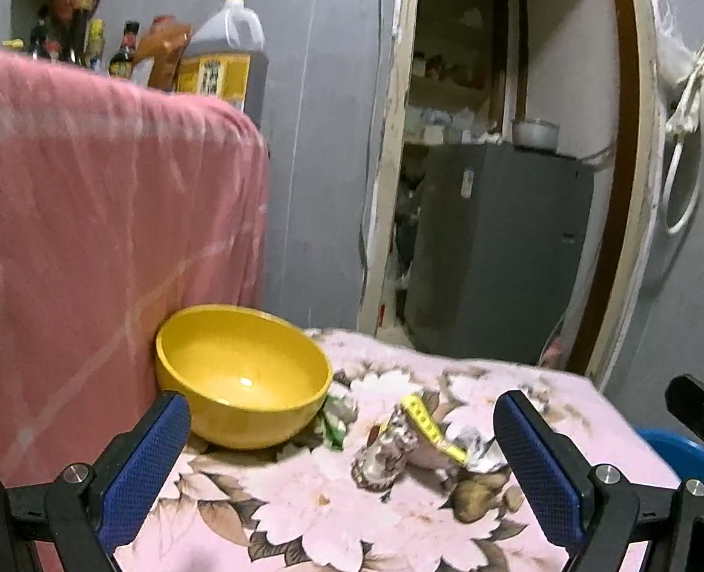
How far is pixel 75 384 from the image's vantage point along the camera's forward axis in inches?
5.03

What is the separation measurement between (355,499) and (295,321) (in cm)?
53.8

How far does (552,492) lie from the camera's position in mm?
66

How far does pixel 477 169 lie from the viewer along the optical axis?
1.076 m

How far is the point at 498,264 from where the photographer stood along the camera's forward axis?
1.145 m

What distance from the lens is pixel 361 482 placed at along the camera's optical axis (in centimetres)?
24.0

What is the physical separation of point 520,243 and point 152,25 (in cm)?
117.2

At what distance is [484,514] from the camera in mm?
217

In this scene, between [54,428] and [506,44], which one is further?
[506,44]

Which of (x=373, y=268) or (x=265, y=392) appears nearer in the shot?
(x=265, y=392)

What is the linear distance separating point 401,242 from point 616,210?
100.9 cm

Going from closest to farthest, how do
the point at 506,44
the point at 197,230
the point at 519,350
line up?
the point at 197,230 < the point at 519,350 < the point at 506,44

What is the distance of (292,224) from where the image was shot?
0.688m

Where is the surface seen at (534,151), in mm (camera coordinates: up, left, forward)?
(445, -610, 1072)

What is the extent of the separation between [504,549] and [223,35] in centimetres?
67.4

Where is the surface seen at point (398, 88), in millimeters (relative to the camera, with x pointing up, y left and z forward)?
(376, -91, 634)

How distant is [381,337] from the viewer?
1620 millimetres

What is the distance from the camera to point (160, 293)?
0.234 m

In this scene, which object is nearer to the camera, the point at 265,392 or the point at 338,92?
the point at 265,392

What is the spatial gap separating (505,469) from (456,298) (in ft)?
3.247

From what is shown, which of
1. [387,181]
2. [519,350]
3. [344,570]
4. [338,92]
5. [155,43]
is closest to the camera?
[344,570]

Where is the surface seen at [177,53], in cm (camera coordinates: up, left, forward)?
(36.0, 26.5, 44.4)

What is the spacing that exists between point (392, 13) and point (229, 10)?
31.7cm
